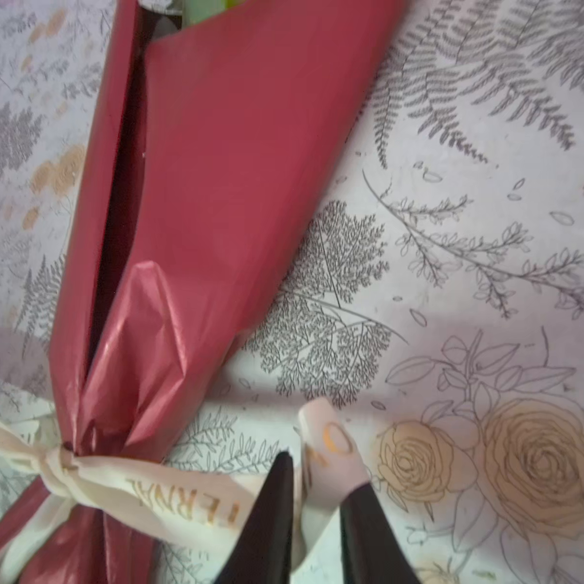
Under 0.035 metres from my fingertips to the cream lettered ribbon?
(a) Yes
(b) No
(b) No
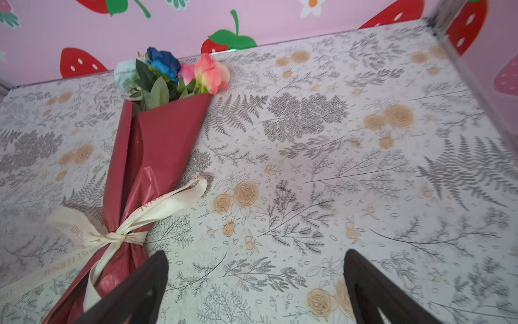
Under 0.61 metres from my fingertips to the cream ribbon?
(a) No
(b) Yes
(b) Yes
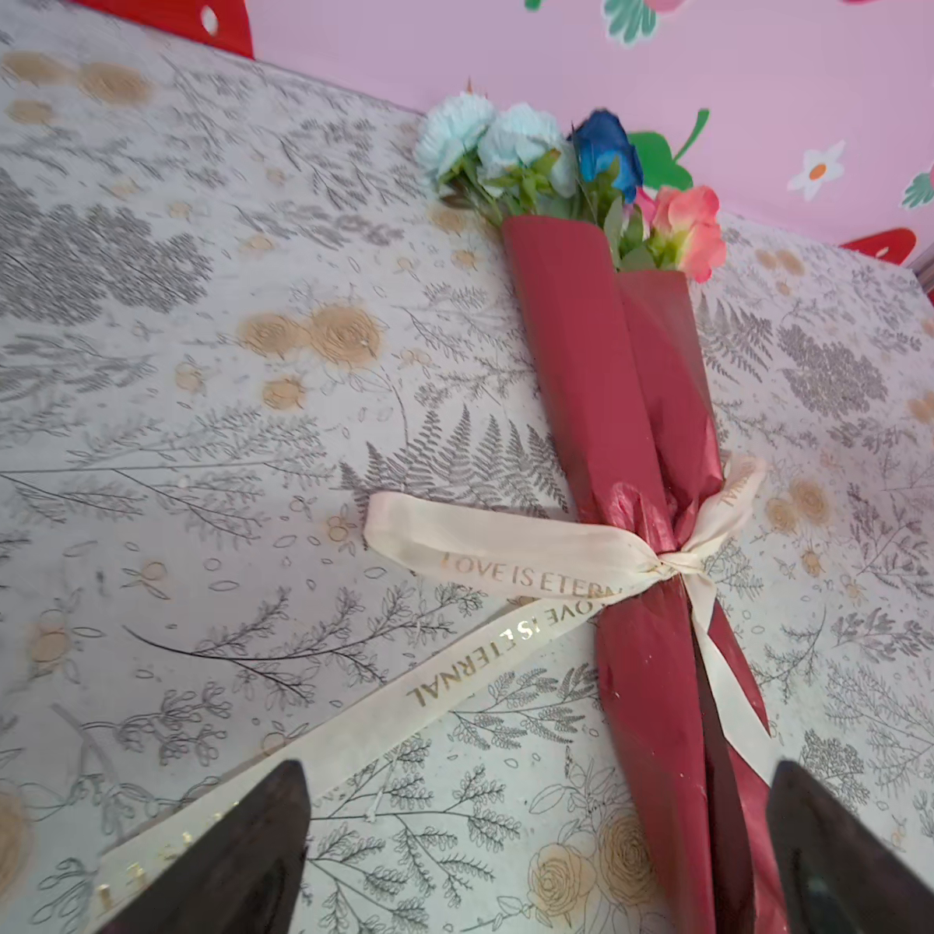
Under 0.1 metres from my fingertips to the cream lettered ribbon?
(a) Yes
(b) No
(b) No
